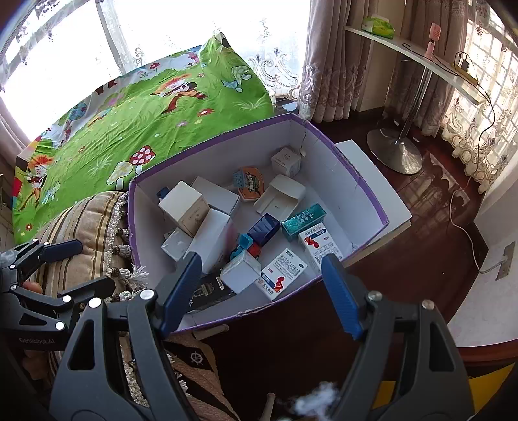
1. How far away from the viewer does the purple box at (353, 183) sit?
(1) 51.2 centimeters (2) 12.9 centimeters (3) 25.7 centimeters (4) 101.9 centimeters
(3) 25.7 centimeters
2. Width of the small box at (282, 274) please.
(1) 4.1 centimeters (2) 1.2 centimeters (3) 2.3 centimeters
(1) 4.1 centimeters
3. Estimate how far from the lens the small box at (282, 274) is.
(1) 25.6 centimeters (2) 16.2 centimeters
(1) 25.6 centimeters
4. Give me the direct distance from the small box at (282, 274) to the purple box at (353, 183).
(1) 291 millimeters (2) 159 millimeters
(2) 159 millimeters
